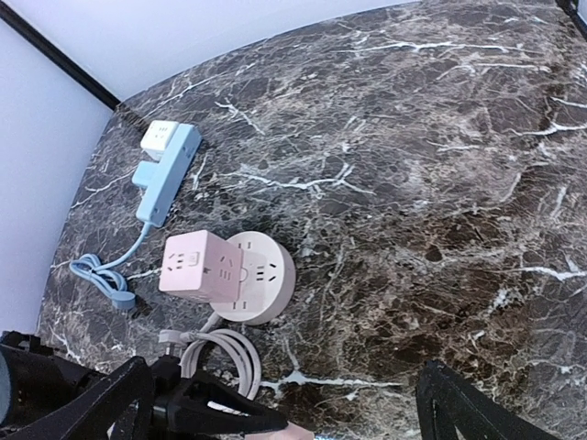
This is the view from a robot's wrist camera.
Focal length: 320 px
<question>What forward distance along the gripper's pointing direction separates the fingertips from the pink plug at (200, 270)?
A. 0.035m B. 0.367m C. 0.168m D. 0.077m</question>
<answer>C.</answer>
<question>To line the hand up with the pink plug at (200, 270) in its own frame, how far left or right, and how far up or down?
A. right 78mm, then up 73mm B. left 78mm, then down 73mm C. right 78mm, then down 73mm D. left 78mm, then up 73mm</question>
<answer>B.</answer>
